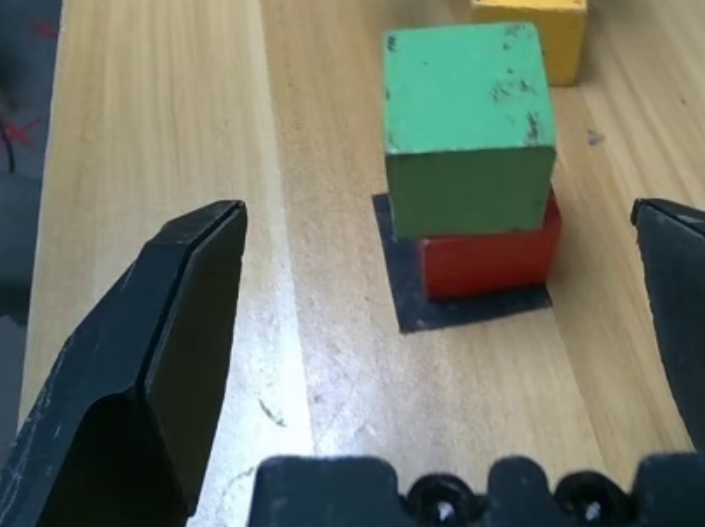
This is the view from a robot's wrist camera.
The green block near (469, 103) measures 1.5 inches across.
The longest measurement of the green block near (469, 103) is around 2.1 inches.
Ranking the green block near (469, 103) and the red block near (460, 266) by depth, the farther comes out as the red block.
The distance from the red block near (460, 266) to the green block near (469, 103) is 2.2 inches.
